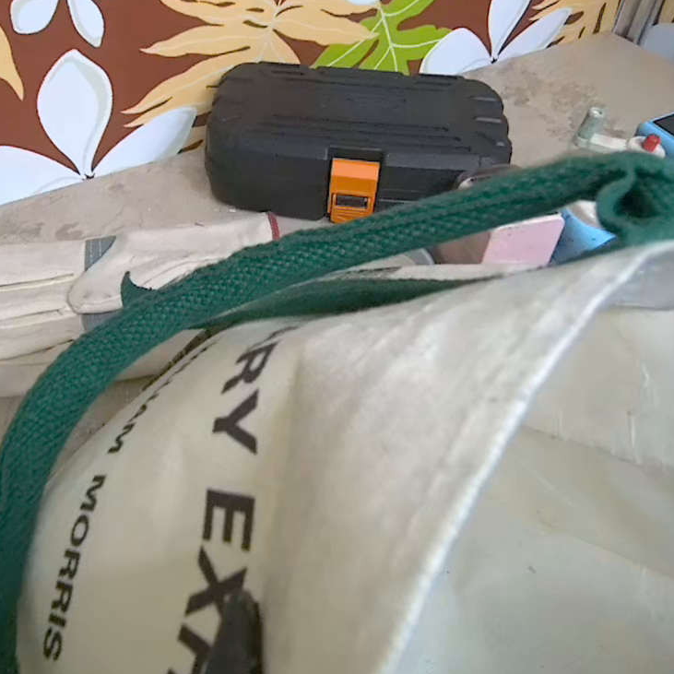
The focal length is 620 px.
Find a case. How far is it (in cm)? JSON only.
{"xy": [354, 133], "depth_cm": 48.3}
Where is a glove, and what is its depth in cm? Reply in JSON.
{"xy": [55, 307], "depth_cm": 42.8}
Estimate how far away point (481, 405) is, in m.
0.073
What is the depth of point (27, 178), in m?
0.543
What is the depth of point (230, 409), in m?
0.115
